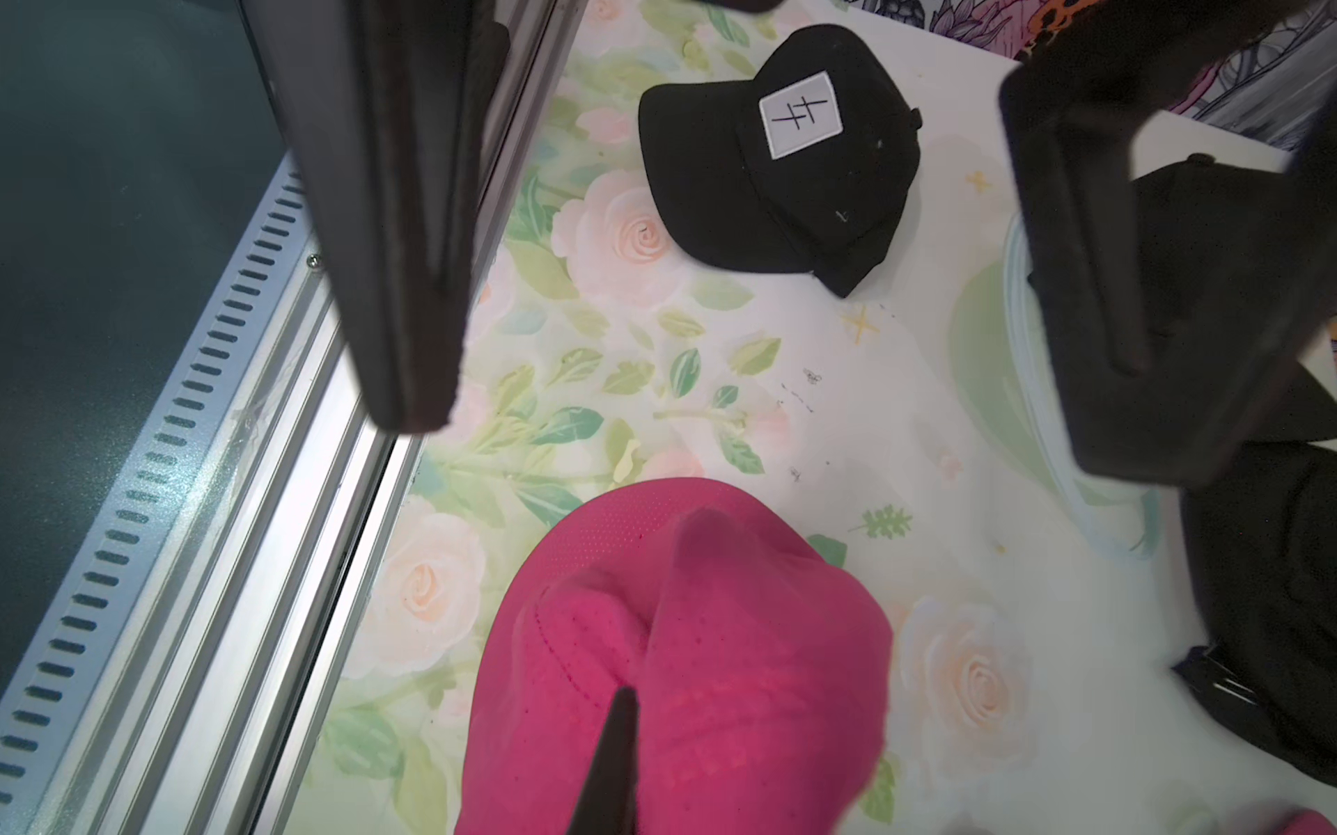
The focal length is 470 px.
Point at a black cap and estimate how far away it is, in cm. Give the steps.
Position in the image: (790, 151)
Endpoints: (665, 225), (920, 124)
Size in pixels = √((920 − 665)² + (225 − 124)²) = 274 px
Real size ≈ 19.8 cm
Depth = focal length × real size ÷ size in pixels = 470 × 19.8 ÷ 274 = 34.0 cm
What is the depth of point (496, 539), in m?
0.287
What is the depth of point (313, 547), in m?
0.276
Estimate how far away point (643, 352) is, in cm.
32.5
